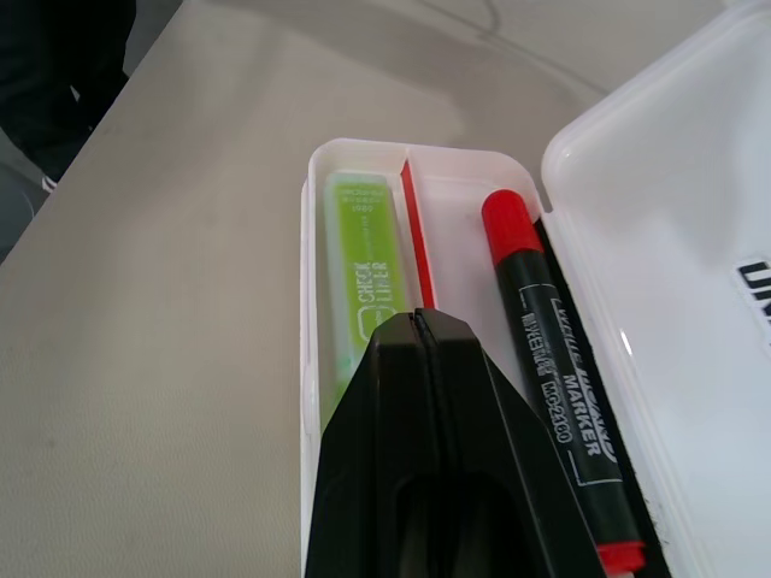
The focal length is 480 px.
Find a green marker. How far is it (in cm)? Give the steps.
Position in the image: (368, 288)
Opposite edges: (332, 300), (409, 301)
Span in the image = sqrt((409 - 332)^2 + (301 - 300)^2) = 77 px
Real span: about 2.3 cm
Distance from the camera = focal length * real span / span in the image = 480 * 2.3 / 77 = 14.3 cm
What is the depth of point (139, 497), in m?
0.121
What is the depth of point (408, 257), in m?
0.162
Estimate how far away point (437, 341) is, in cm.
7.5
